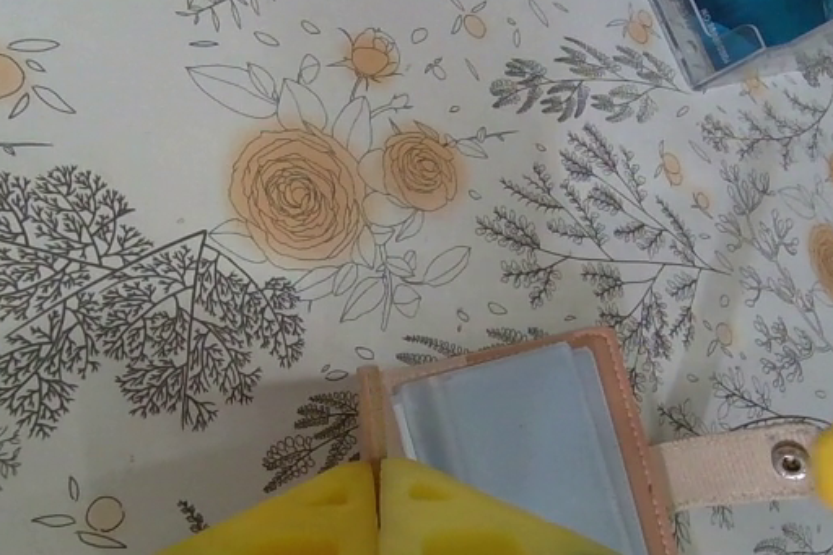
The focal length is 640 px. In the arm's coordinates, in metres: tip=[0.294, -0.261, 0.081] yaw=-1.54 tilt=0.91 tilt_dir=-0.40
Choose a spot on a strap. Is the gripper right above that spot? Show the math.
Strap: at (741, 466)
Going straight down, the gripper lands at: (251, 495)
Error right in the picture ≈ 0.133 m
Error up in the picture ≈ 0.005 m
Picture right, in the arm's axes = (cos(yaw), sin(yaw)) = (cos(-1.54), sin(-1.54)) = (0.031, -1.000)
Picture up, in the arm's axes = (-sin(yaw), cos(yaw)) = (1.000, 0.031)
Move = error right * picture right + error up * picture up = 0.133 * (0.031, -1.000) + 0.005 * (1.000, 0.031) = (0.009, -0.133) m
Target = tip + move = (0.294, -0.261) + (0.009, -0.133) = (0.303, -0.394) m
Distance to move = sqrt(0.009^2 + (-0.133)^2) = 0.133 m
Lined up (within 0.02 m)? 0.133 >= 0.02, so no
